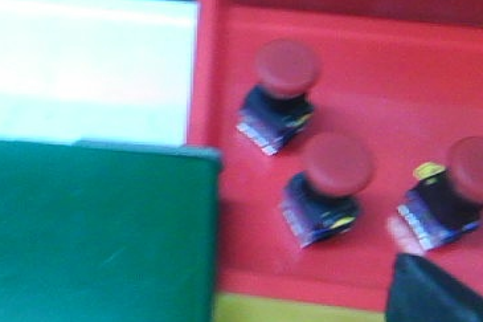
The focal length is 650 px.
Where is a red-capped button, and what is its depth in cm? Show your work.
Pixel: (287, 64)
Edge pixels: (256, 68), (319, 68)
Span in pixels = 319 - 256 = 63 px
Physical span ≈ 3.6 cm
Depth = focal length · physical span / span in pixels = 650 · 3.6 / 63 = 37.1 cm
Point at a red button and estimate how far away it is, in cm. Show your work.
Pixel: (338, 159)
Edge pixels: (303, 164), (372, 164)
Span in pixels = 372 - 303 = 69 px
Physical span ≈ 3.5 cm
Depth = focal length · physical span / span in pixels = 650 · 3.5 / 69 = 33.0 cm
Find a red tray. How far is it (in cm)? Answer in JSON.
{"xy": [434, 61], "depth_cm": 47.3}
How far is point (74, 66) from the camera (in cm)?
46.7
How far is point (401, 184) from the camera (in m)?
0.421
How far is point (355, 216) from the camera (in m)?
0.368
